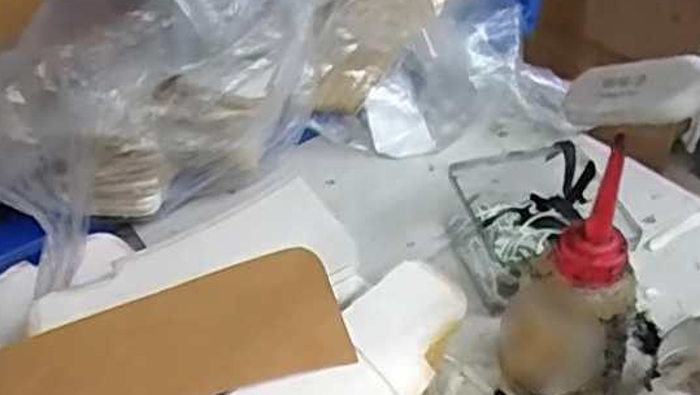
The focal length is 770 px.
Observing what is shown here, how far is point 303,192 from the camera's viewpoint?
0.464m

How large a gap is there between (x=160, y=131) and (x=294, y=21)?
12.2 centimetres

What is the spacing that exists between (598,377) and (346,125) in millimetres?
301

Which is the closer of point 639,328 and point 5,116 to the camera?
point 5,116

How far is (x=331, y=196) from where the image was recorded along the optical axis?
1.923 ft

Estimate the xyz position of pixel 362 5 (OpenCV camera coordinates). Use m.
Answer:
(0.010, -0.146, 0.588)

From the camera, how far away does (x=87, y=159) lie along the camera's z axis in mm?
493

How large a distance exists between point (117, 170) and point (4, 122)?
0.120 meters

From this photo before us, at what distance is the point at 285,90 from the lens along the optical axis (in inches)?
21.30

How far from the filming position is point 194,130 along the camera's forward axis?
1.660 feet

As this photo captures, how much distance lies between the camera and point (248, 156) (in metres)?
0.539

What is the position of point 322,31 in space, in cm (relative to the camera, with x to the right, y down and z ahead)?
(-2.1, -12.5, 58.1)

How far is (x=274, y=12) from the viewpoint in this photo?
1.653ft

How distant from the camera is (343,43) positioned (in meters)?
0.597

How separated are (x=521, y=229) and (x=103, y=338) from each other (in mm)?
284

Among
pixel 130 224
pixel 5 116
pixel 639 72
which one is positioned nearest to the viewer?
pixel 639 72

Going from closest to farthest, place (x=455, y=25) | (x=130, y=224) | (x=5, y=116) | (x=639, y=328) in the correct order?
(x=5, y=116) < (x=639, y=328) < (x=130, y=224) < (x=455, y=25)

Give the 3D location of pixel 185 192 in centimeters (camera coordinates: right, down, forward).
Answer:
(-11.7, -0.3, 54.4)

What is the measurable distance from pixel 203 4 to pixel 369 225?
21.7 centimetres

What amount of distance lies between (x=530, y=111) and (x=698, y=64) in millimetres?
324

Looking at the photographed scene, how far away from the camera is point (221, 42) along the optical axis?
453 millimetres

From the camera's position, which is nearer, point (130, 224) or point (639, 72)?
point (639, 72)
